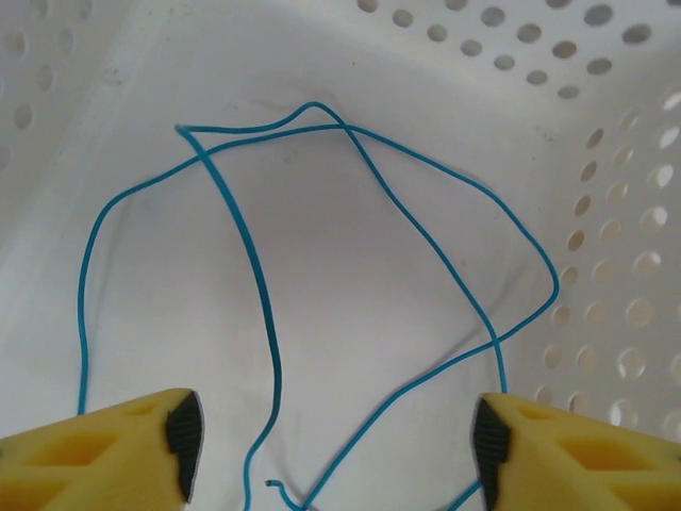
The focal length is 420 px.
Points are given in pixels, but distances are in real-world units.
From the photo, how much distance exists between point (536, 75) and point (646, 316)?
100 mm

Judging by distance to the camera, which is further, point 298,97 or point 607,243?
point 298,97

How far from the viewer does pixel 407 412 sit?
0.15 metres

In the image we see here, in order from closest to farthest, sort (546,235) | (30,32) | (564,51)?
(30,32), (564,51), (546,235)

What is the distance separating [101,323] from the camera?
0.14 meters

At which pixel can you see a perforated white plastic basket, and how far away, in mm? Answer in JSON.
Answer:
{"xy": [596, 139], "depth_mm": 163}

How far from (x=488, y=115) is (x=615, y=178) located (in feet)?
0.18

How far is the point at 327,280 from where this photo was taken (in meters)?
0.16

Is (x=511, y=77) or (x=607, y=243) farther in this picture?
(x=511, y=77)

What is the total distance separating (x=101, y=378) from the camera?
14.1 cm

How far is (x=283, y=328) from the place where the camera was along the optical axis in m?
0.15

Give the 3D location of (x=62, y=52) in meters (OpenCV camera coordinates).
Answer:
(-0.090, -0.069, 0.138)

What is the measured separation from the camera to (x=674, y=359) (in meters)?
0.11

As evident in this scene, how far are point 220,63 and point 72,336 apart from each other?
0.12m

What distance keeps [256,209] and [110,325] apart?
6.6cm

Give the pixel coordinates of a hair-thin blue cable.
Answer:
(346, 127)

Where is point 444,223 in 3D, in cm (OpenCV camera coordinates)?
(4.5, -1.4, 16.9)

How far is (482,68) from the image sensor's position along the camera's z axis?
0.553 feet

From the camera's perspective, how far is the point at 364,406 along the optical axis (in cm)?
15.2
